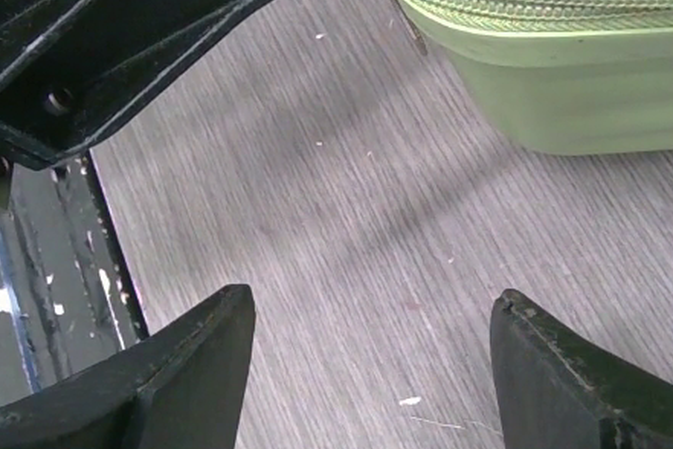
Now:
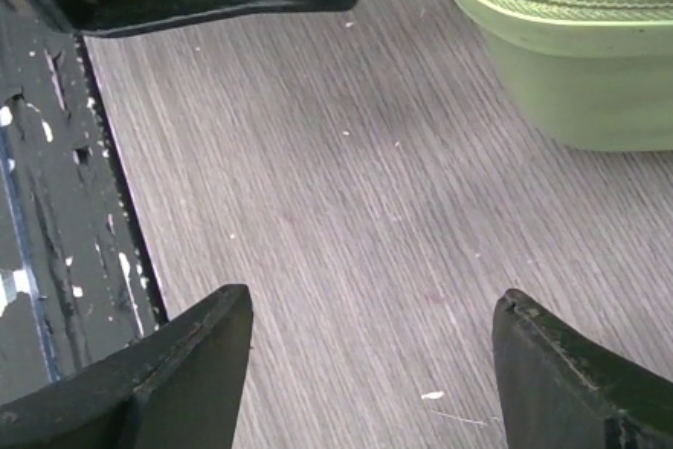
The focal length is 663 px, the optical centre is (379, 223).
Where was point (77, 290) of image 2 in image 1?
[58, 308]
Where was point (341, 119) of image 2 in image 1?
[313, 130]
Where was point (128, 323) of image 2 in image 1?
[110, 338]
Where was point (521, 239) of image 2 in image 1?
[492, 243]
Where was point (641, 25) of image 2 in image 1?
[579, 35]
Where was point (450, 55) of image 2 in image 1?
[419, 64]
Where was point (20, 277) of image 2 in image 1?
[1, 296]
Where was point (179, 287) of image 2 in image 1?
[159, 302]
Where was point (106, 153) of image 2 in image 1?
[83, 170]
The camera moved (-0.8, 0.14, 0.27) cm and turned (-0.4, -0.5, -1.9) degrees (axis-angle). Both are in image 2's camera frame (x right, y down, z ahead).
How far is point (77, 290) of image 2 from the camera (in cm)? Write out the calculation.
In image 1: (58, 308)
Lens distortion: small
With the camera's turn undone = (58, 308) rotated by (0.4, 0.5, 1.9) degrees = (63, 292)
Disparity in x = 63 - 77 = -14 px
Pixels from centre = 63 - 379 = -316 px
Depth = (focal length × move right - pixels from centre × move ahead) / disparity = (663 × (-0.8) - (-316) × 0.27) / (-14) = (-530.4 - (-85.32)) / (-14) = -445.08 / (-14) = 31.8 cm
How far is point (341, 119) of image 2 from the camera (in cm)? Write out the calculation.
In image 1: (313, 130)
Lens distortion: small
With the camera's turn undone = (313, 130) rotated by (0.4, 0.5, 1.9) degrees = (322, 123)
Disparity in x = 322 - 341 = -19 px
Pixels from centre = 322 - 379 = -57 px
Depth = (focal length × move right - pixels from centre × move ahead) / disparity = (663 × (-0.8) - (-57) × 0.27) / (-19) = (-530.4 - (-15.39)) / (-19) = -515.01 / (-19) = 27.1 cm
